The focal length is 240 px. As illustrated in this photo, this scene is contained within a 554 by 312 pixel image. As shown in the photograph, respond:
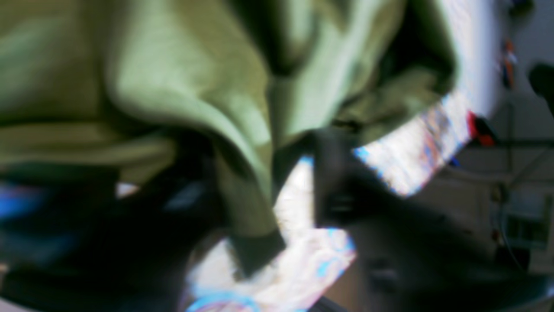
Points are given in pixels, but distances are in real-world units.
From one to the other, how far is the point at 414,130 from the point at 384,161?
0.311 ft

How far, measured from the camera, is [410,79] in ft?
0.533

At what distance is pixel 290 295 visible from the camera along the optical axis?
0.162m

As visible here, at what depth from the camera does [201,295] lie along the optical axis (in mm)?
124

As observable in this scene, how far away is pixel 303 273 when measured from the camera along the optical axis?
17.0cm

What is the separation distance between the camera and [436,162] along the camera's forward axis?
37.3 cm

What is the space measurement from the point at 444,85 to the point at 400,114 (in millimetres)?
34

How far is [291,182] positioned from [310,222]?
0.118ft

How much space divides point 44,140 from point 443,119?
18.94 inches

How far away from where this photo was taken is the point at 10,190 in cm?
7.0

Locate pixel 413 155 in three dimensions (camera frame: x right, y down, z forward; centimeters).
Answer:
(17.7, -0.4, 31.4)

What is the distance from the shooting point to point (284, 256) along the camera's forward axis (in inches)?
6.29

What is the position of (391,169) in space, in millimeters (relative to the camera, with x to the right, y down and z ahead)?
(128, 12, 273)

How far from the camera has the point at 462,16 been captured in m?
0.494

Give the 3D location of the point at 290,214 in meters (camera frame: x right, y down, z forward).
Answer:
(0.006, 0.039, 0.163)

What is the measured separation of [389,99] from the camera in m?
0.165
